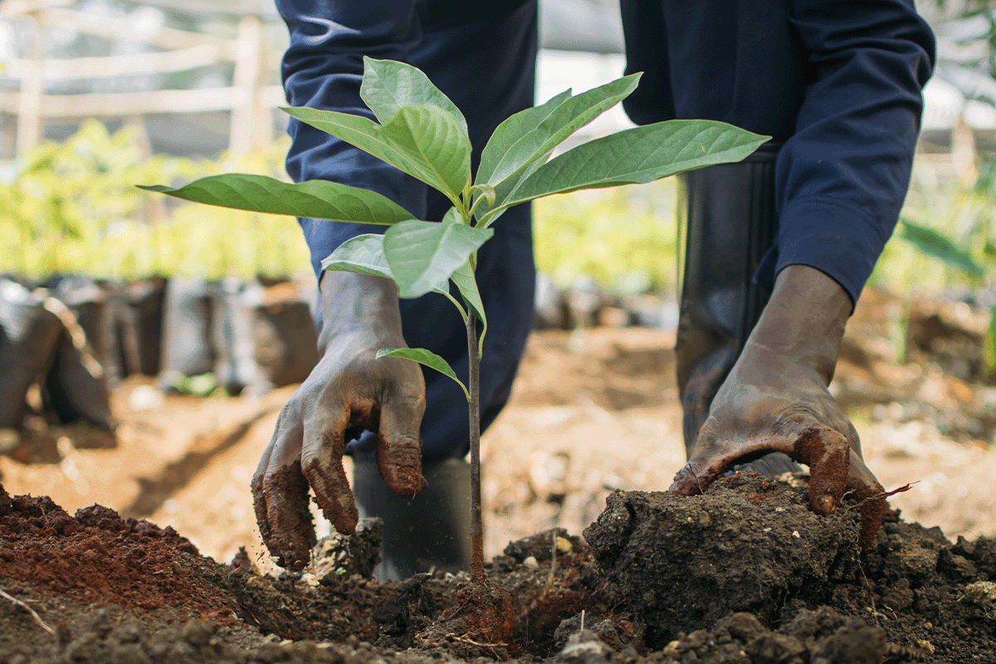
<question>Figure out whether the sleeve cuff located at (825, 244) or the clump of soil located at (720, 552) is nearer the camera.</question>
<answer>clump of soil</answer>
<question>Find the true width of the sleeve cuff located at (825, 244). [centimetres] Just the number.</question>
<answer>9.8</answer>
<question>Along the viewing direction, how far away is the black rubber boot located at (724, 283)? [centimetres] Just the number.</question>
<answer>99.7</answer>
